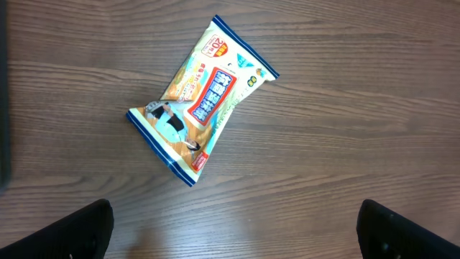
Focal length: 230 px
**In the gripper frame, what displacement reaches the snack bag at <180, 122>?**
Left by 71 mm / down by 63 mm / forward by 230 mm.

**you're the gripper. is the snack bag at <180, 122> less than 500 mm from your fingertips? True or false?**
True.

